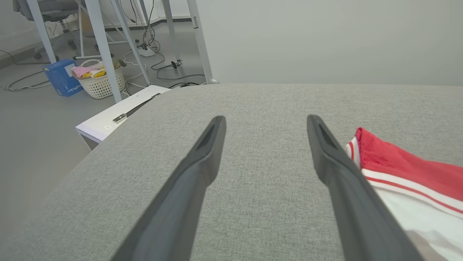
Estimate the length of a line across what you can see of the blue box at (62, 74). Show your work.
Physical size ≈ 22.2 cm
Opposite edges: (57, 62), (72, 94)
Size in the image = √((72 − 57)² + (94 − 62)²) = 35 px
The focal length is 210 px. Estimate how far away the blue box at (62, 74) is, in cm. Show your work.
Distance from the camera = focal length × physical size / size in the image = 210 × 22.2 / 35 = 133.2 cm
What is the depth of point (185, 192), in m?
0.064
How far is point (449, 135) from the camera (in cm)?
25.9
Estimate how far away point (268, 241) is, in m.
0.182
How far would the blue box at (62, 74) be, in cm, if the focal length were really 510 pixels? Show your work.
Distance from the camera = focal length × physical size / size in the image = 510 × 22.2 / 35 = 323.5 cm
